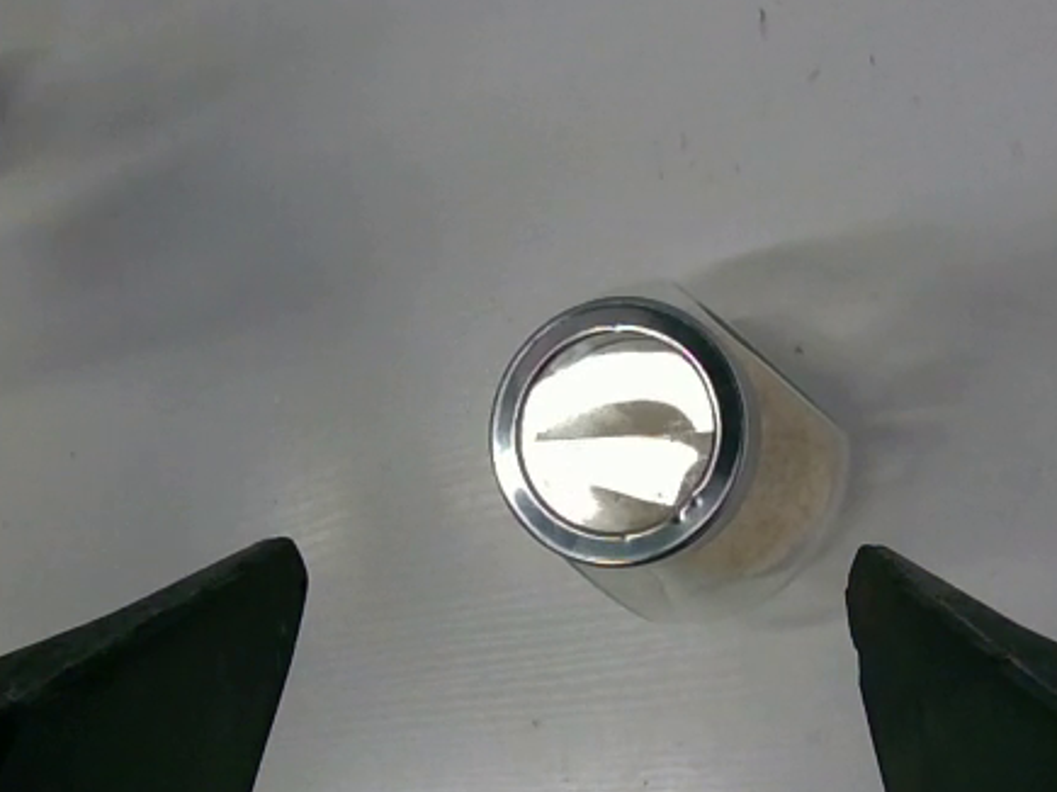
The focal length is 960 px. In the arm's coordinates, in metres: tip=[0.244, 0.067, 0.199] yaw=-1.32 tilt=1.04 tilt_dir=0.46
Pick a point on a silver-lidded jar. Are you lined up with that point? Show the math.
Silver-lidded jar: pixel (664, 462)
Spot straight below the gripper: (741, 567)
Offset right in the picture ≈ -0.010 m
Offset up in the picture ≈ 0.025 m
Picture right, in the arm's axes = (cos(yaw), sin(yaw)) = (cos(-1.32), sin(-1.32)) = (0.248, -0.969)
Picture up, in the arm's axes = (-sin(yaw), cos(yaw)) = (0.969, 0.248)
Move = offset right × picture right + offset up × picture up = -0.010 × (0.248, -0.969) + 0.025 × (0.969, 0.248) = (0.022, 0.016) m
Goal = tip + move = (0.244, 0.067) + (0.022, 0.016) = (0.266, 0.083) m
Distance to move = √(0.022² + 0.016²) = 0.027 m
Lined up (within 0.02 m)? 0.027 ≥ 0.02, so no
